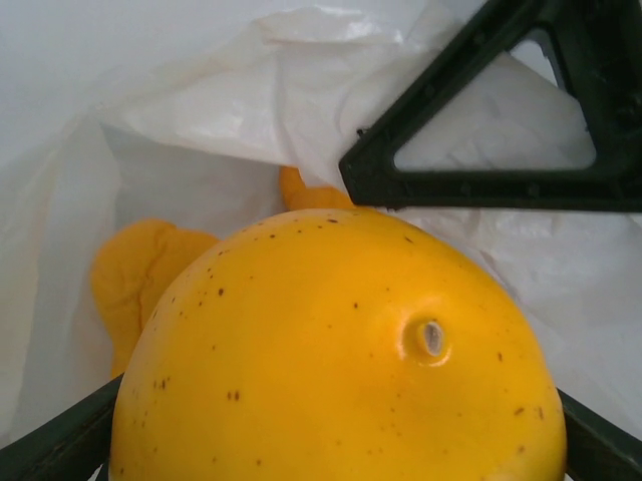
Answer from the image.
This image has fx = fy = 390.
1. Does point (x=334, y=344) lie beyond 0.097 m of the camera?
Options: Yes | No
No
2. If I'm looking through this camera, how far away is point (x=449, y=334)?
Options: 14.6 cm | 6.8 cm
6.8 cm
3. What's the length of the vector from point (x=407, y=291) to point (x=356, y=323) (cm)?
1.1 cm
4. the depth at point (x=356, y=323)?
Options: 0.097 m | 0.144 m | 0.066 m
0.066 m
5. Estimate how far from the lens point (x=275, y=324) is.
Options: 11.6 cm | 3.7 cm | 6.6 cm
6.6 cm
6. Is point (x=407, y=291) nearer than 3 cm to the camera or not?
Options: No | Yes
No
